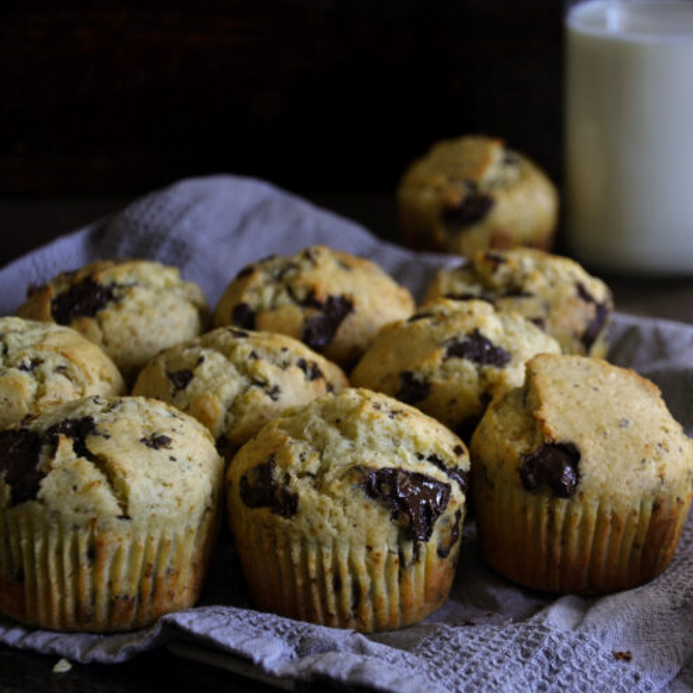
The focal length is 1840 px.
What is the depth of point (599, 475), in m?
0.55
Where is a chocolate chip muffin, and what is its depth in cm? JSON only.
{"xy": [350, 513], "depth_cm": 52.9}
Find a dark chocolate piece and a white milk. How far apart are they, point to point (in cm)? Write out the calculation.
Dark chocolate piece: pixel (409, 499), depth ≈ 53.4 cm
White milk: pixel (658, 133), depth ≈ 78.5 cm
Gap in the image plane ≈ 16.1 cm
Depth gap = 78.5 - 53.4 = 25.1 cm
Straight-line distance = √(gap in the image plane² + depth gap²) = √(16.1² + 25.1²) = 29.8 cm
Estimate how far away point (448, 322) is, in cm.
61.3
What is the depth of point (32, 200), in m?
0.89
